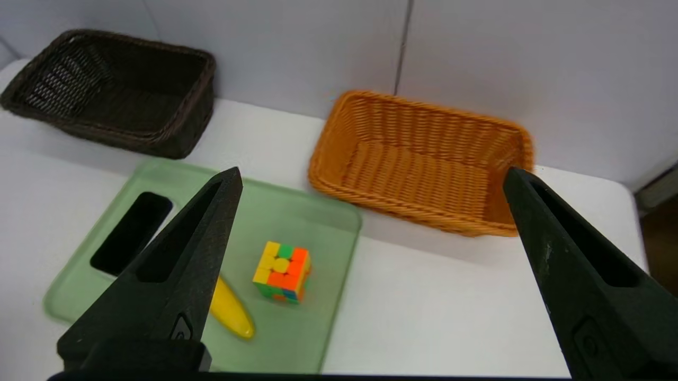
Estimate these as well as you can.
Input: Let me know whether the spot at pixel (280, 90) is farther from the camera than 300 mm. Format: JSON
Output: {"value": true}
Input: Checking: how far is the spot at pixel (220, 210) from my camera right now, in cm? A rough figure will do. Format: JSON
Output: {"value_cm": 10}
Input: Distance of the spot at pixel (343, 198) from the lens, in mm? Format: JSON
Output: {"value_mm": 454}
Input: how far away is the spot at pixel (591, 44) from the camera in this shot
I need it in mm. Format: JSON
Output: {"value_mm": 406}
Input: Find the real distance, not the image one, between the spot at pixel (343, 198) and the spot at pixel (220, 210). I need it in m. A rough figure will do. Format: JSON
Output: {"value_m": 0.36}
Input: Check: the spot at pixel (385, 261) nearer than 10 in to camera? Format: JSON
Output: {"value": false}
